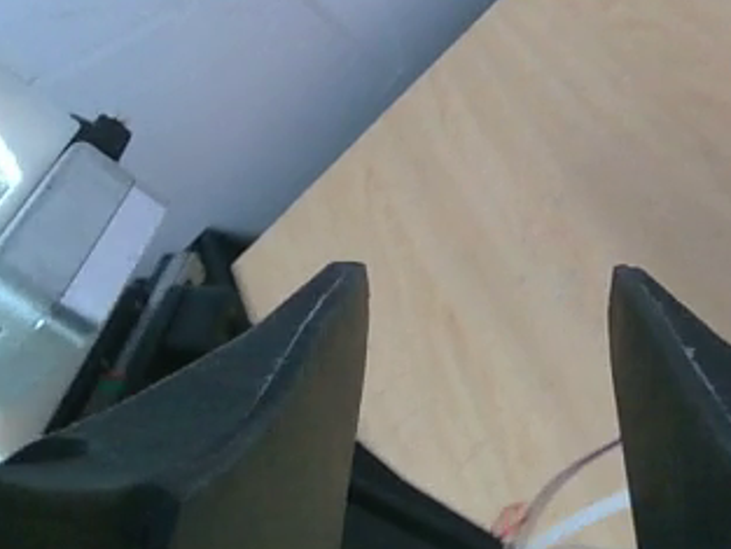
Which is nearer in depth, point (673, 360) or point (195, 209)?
point (673, 360)
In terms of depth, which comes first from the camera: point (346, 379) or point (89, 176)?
point (346, 379)
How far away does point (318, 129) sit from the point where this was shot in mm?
755
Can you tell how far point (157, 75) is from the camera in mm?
678
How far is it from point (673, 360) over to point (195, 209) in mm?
699
